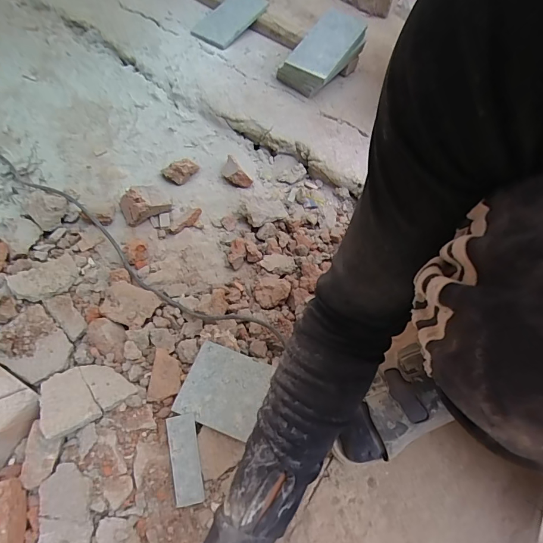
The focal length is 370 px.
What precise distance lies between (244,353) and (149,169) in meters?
0.428

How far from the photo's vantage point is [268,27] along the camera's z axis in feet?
3.095

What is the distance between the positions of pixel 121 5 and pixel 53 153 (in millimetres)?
555

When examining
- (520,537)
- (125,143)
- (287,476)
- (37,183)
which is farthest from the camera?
(125,143)

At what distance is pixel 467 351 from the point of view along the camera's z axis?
0.495 ft

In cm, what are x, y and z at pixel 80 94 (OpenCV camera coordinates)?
(-42.1, -38.8, 81.5)

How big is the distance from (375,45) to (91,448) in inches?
44.64

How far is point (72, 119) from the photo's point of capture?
2.521 ft

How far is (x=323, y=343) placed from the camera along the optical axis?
12.14 inches

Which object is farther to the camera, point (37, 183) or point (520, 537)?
point (37, 183)

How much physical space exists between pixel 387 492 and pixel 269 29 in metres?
1.023

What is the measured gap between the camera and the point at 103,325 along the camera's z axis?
1.725ft

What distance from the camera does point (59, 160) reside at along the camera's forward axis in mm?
721

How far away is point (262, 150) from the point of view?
802 mm

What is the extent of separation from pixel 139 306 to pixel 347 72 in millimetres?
747

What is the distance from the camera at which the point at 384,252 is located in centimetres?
24.1

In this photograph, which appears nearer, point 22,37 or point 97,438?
point 97,438

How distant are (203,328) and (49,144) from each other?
0.517 meters

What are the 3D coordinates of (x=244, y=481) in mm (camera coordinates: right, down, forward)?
(-21, 166, 291)

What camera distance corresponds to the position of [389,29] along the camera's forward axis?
1119 mm

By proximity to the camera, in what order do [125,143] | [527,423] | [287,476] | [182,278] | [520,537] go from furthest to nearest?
[125,143], [182,278], [520,537], [287,476], [527,423]

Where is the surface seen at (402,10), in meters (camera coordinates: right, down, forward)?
(0.409, -0.813, 1.154)

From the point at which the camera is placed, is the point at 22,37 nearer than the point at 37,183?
No
